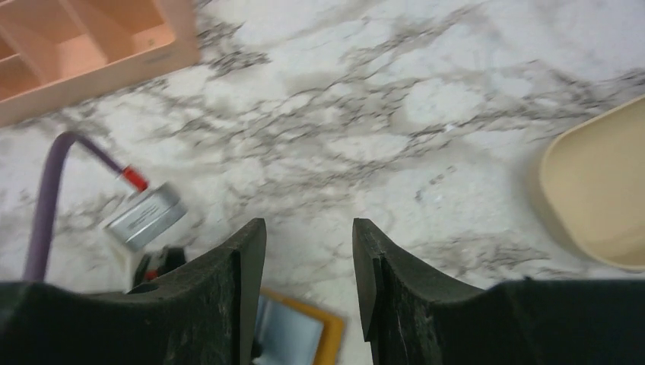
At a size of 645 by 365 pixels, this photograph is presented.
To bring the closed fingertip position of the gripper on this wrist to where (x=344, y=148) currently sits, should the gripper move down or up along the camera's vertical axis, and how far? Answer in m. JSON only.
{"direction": "up", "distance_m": 0.052}

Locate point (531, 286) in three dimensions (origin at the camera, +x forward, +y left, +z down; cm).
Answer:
(3.4, -2.1, 1.1)

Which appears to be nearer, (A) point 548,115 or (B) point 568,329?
(B) point 568,329

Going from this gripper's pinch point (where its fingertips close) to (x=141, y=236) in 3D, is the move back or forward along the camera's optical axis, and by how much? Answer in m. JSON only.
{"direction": "forward", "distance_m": 0.056}

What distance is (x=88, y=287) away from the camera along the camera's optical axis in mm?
352

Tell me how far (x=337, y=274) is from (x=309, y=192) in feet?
0.258

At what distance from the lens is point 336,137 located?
0.311 metres

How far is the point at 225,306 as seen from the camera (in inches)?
3.32

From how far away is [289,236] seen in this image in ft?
1.014

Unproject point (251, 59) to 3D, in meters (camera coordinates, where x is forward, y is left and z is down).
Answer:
(0.342, 0.077, -0.130)

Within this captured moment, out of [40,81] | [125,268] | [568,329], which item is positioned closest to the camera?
[568,329]

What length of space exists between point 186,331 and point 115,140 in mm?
381

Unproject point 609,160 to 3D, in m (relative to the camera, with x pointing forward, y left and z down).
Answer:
(0.257, -0.224, -0.019)

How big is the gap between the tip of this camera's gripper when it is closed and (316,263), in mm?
160

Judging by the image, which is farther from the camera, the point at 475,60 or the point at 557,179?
the point at 475,60

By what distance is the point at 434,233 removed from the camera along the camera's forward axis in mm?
281

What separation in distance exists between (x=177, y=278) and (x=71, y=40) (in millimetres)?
428

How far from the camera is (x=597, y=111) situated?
10.40 inches

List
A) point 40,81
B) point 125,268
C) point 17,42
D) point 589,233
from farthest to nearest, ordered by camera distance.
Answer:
point 40,81
point 17,42
point 589,233
point 125,268

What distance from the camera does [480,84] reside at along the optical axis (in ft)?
0.944

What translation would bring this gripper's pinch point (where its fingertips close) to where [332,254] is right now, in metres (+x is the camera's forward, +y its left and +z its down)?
(0.149, -0.014, 0.044)

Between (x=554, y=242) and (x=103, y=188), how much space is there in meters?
0.444

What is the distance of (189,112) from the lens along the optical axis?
0.351 meters

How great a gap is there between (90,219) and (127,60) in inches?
7.02

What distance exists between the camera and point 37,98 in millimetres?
367

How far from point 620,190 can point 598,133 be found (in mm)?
47
